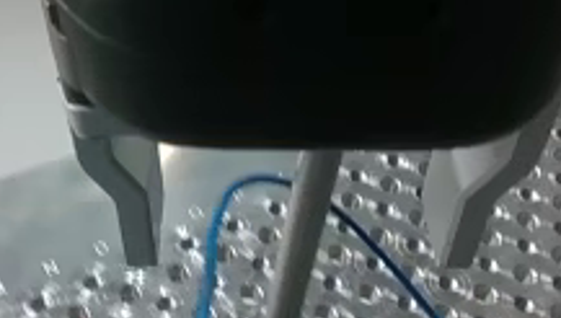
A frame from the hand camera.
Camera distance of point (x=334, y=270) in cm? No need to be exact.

30 cm.

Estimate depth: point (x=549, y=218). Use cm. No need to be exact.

33 cm.

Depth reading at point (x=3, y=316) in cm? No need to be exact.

27 cm.

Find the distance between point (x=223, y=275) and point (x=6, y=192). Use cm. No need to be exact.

9 cm.

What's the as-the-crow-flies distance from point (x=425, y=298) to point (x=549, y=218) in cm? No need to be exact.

7 cm.

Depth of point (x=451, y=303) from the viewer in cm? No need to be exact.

30 cm.

